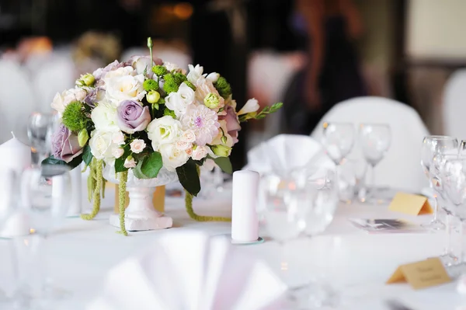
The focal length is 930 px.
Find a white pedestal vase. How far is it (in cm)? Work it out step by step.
Pixel: (141, 201)
Edges: (130, 170), (148, 229)
Apparent size = √((148 - 130)² + (229 - 170)²) = 62 px
Physical size ≈ 11.6 cm
Depth = focal length · physical size / apparent size = 930 · 11.6 / 62 = 174.0 cm
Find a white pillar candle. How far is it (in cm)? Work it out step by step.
Pixel: (245, 206)
Edges: (244, 242), (245, 170)
Apparent size = √((245 - 244)² + (242 - 170)²) = 72 px
Physical size ≈ 12.6 cm
Depth = focal length · physical size / apparent size = 930 · 12.6 / 72 = 162.8 cm
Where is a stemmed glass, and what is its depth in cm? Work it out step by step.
Pixel: (44, 219)
Edges: (39, 298), (47, 165)
Apparent size = √((47 - 39)² + (298 - 165)²) = 133 px
Physical size ≈ 20.2 cm
Depth = focal length · physical size / apparent size = 930 · 20.2 / 133 = 141.2 cm
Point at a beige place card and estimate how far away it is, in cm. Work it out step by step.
Pixel: (421, 274)
Edges: (390, 276), (446, 272)
Apparent size = √((446 - 390)² + (276 - 272)²) = 56 px
Physical size ≈ 8.8 cm
Depth = focal length · physical size / apparent size = 930 · 8.8 / 56 = 146.1 cm
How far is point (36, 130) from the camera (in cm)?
214.9
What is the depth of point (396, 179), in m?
2.678
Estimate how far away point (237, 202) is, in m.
1.643
